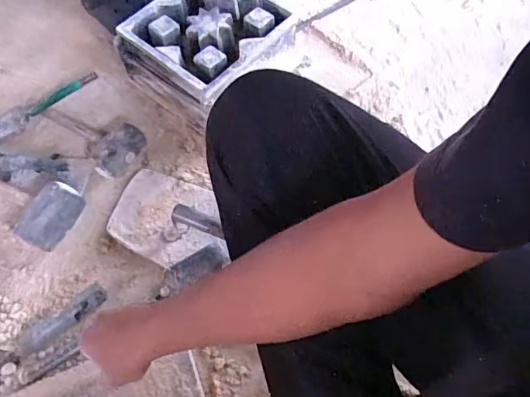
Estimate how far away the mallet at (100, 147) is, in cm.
81.1
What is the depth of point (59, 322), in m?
0.636
